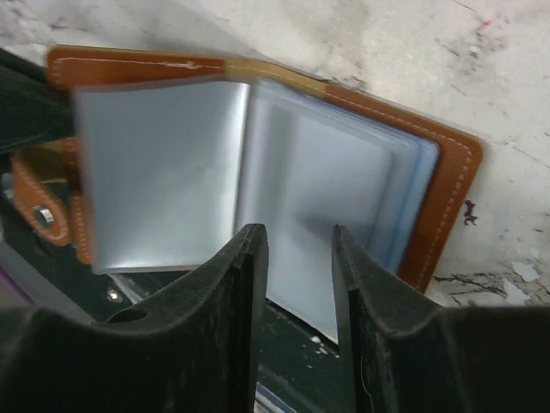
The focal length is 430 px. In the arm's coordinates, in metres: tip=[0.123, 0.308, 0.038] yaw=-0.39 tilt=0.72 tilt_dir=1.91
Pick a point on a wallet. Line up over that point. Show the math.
Wallet: pixel (83, 67)
Going straight down, the gripper lands at: (319, 218)
Offset right in the image ~ -0.068 m
Offset up in the image ~ 0.057 m
Image right, in the arm's axes = (cos(yaw), sin(yaw)) = (cos(-0.39), sin(-0.39)) = (0.925, -0.380)
Image up, in the arm's axes = (-sin(yaw), cos(yaw)) = (0.380, 0.925)
Move = offset right * image right + offset up * image up = -0.068 * (0.925, -0.380) + 0.057 * (0.380, 0.925) = (-0.041, 0.079) m
Target = tip + move = (0.123, 0.308) + (-0.041, 0.079) = (0.082, 0.387) m
Length of the move = sqrt((-0.041)**2 + 0.079**2) = 0.089 m
Lined up already (within 0.02 m)? 0.089 >= 0.02, so no
